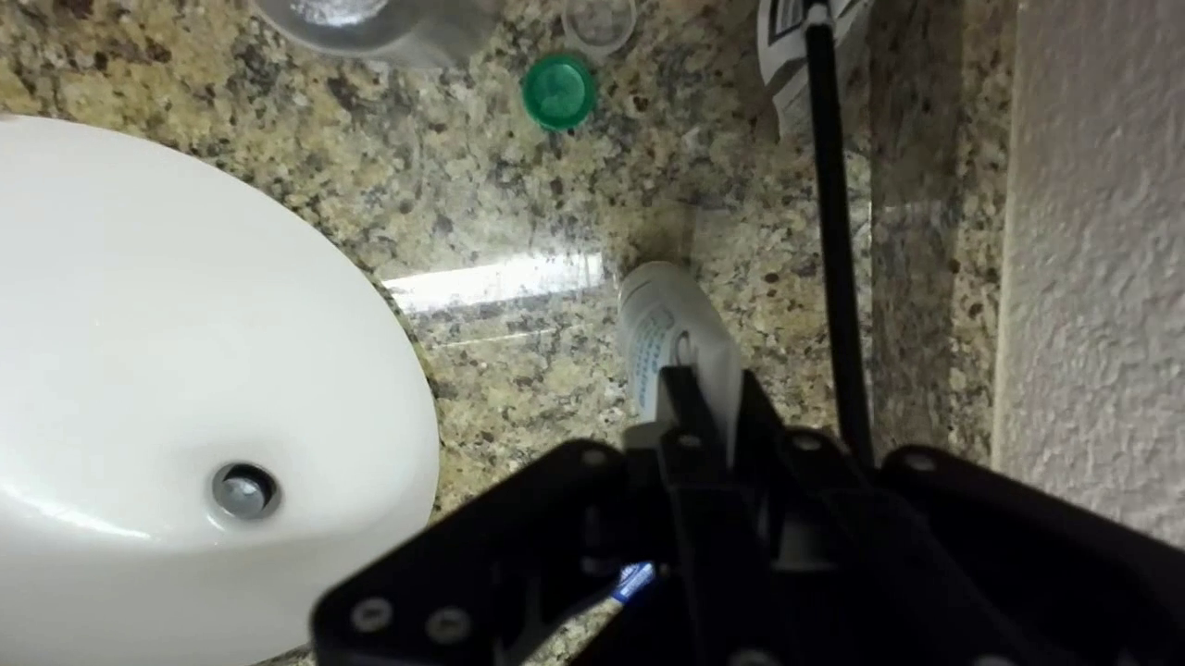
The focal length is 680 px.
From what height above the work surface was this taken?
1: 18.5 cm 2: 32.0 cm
2: 32.0 cm
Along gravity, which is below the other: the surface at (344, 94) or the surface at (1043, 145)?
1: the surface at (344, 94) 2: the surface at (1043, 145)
1: the surface at (344, 94)
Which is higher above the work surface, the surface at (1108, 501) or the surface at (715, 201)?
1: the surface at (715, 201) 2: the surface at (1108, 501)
2: the surface at (1108, 501)
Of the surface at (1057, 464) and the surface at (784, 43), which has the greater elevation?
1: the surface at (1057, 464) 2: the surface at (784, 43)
1: the surface at (1057, 464)
